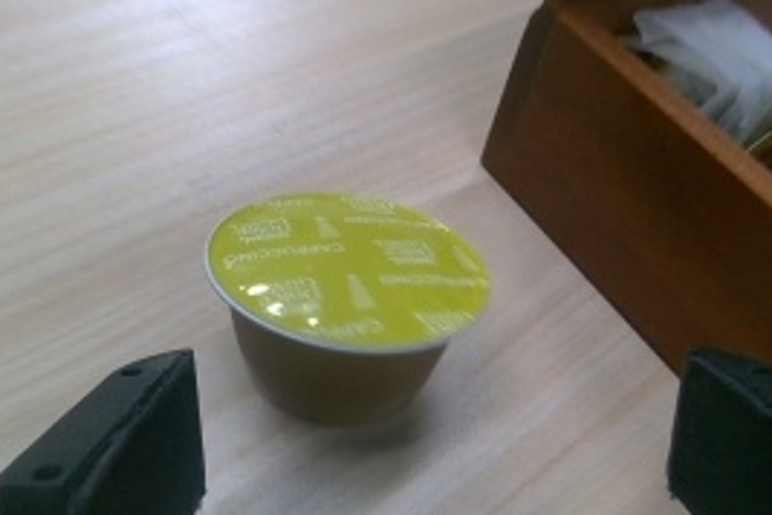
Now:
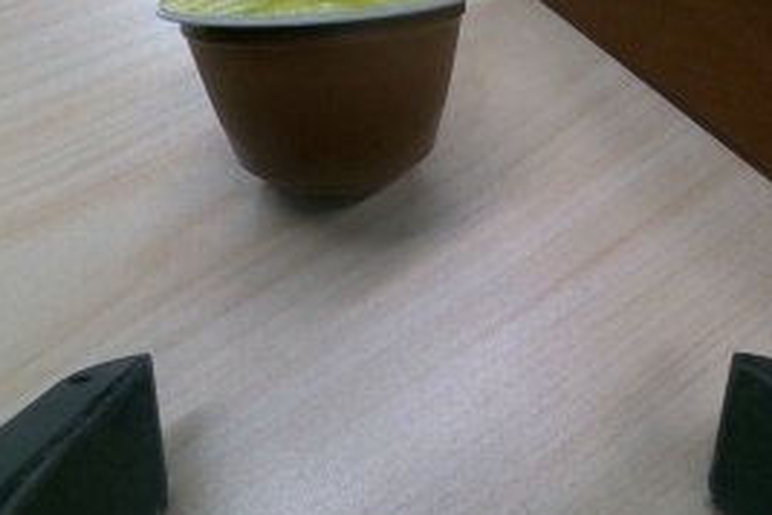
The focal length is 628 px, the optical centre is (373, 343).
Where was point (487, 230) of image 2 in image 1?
[457, 436]
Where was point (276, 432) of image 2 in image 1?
out of view
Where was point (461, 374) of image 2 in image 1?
out of view
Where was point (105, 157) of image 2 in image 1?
[109, 347]
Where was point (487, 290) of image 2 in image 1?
[457, 498]
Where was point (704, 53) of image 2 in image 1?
[643, 285]
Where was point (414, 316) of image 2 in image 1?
out of view
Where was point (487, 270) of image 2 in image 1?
[457, 478]
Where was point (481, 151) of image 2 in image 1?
[453, 354]
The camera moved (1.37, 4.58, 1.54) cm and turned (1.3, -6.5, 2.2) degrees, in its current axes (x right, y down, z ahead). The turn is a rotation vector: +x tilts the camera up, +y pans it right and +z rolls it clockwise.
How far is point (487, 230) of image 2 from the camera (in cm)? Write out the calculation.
Match in image 1: (457, 436)
Lens distortion: small
Without the rotation = (457, 436) rotated by (-1.3, 6.5, -2.2) degrees = (535, 448)
Shift in y = 448 − 230 = 218 px
Pixels from centre = 448 − 343 = 105 px
Depth = (focal length × move down − pixels from centre × move ahead) ÷ shift = (628 × 4.58 − 105 × 1.54) ÷ 218 = (2876.24 − 161.7) ÷ 218 = 2714.54 ÷ 218 = 12.5 cm
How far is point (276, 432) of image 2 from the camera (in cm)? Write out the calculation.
Match in image 1: out of view, so can't triangulate
Estimated depth ≈ 10.6 cm
